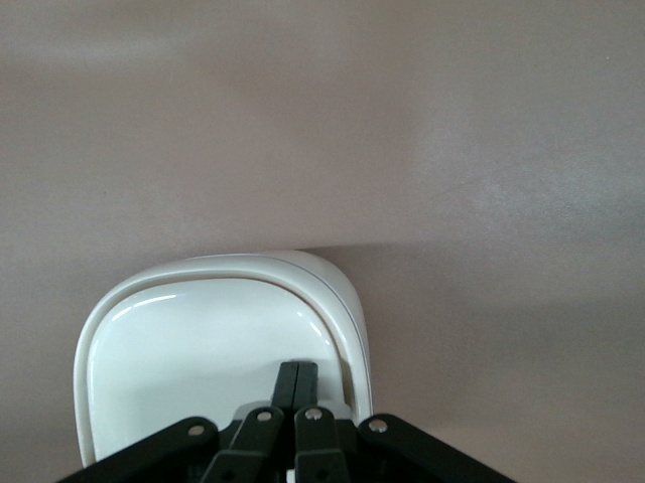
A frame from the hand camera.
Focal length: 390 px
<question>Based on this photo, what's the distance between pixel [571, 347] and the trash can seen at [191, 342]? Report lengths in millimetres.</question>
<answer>262 millimetres.</answer>
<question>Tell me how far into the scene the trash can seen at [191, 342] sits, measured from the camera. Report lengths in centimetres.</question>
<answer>16 centimetres.</answer>
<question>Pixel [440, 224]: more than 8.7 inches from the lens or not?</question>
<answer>Yes.</answer>
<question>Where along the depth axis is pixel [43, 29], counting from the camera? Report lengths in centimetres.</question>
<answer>31 centimetres.</answer>
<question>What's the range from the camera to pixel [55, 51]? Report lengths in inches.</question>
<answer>12 inches.</answer>
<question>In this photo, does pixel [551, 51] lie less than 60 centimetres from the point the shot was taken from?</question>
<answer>Yes.</answer>
